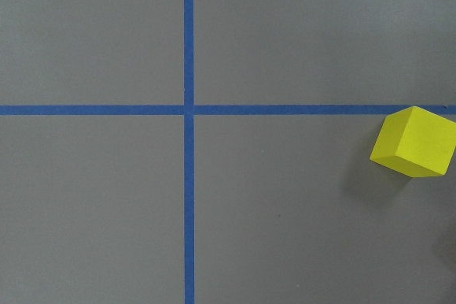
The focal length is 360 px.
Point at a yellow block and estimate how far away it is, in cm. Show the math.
Location: (417, 140)
Edge pixels: (404, 173), (428, 112)
Apparent span = sqrt((428 - 404)^2 + (173 - 112)^2) = 66 px
Actual span ≈ 6.4 cm
Depth = focal length * actual span / apparent span = 360 * 6.4 / 66 = 34.9 cm
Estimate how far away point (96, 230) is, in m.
0.368
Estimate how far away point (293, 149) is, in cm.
37.5
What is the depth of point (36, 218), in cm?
36.8
